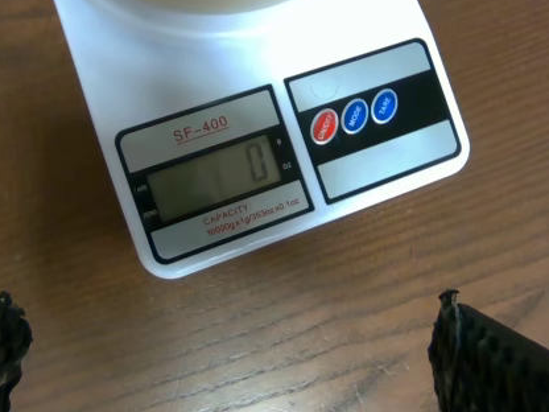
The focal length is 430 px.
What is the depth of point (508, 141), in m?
0.206
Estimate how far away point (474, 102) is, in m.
0.209
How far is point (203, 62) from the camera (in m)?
0.175
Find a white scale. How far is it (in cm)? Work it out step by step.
Pixel: (275, 111)
Edges: (91, 117), (419, 7)
Size in the image = √((419 - 91)² + (117 - 7)²) = 346 px
True size ≈ 14.9 cm
Depth = focal length × true size / size in the image = 430 × 14.9 / 346 = 18.5 cm
